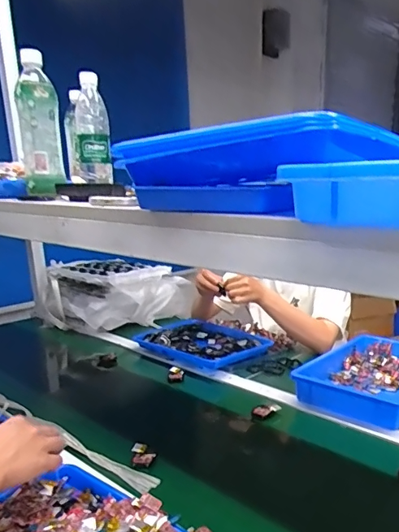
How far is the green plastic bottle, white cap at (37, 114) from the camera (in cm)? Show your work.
Opposite edges: (30, 47), (47, 196)
True size ≈ 23.9 cm
Size in pixels = √((47 - 30)² + (196 - 47)²) = 150 px
Focal length ≈ 480 px
Distance = focal length · true size / size in pixels = 480 · 23.9 / 150 = 76.5 cm
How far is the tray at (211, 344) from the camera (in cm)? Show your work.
Opposite edges: (138, 334), (263, 354)
True size ≈ 35.1 cm
Size in pixels = √((263 - 138)² + (354 - 334)²) = 127 px
Distance = focal length · true size / size in pixels = 480 · 35.1 / 127 = 132.7 cm
